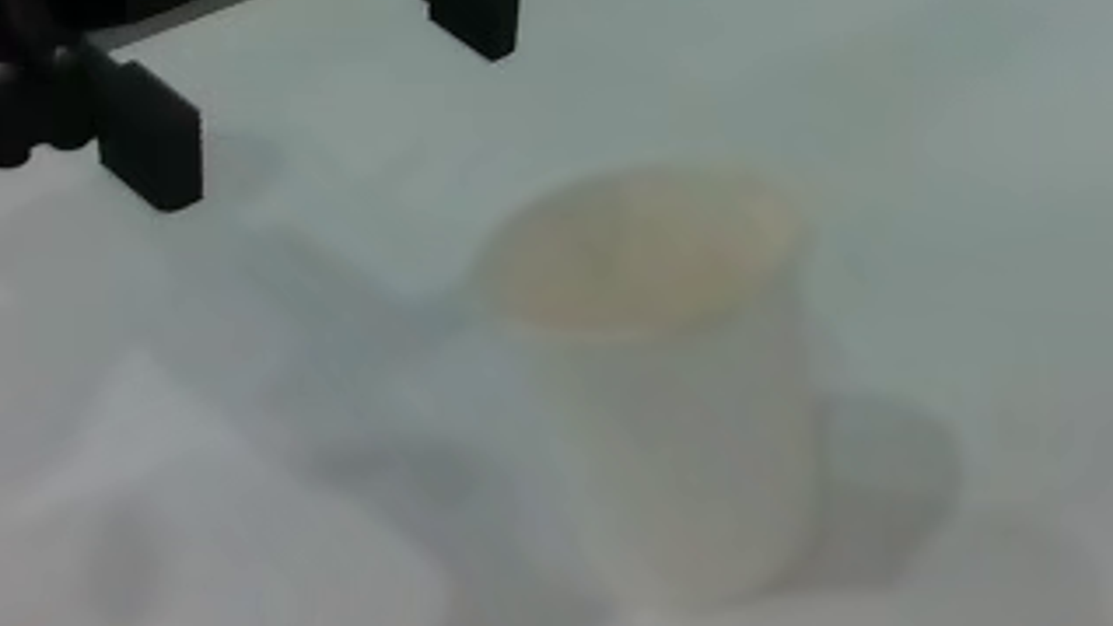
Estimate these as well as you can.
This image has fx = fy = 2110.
[request] What's the grasp width for the cup? Report lengths in centimeters.
[reply] Probably around 6.0 centimetres.
[request] Range to the cup? Report lengths in centimeters.
[reply] Somewhere near 44.0 centimetres.
